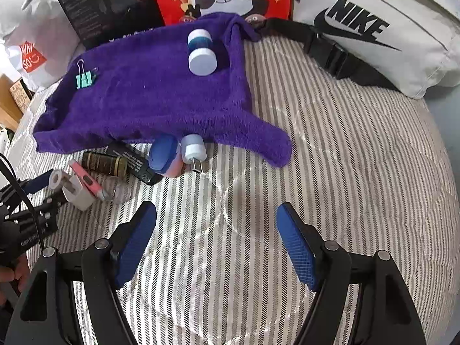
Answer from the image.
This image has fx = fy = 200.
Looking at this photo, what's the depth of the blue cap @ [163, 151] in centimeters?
16.8
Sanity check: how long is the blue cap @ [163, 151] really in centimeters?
3.5
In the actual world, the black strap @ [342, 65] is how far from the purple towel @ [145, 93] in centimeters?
26.8
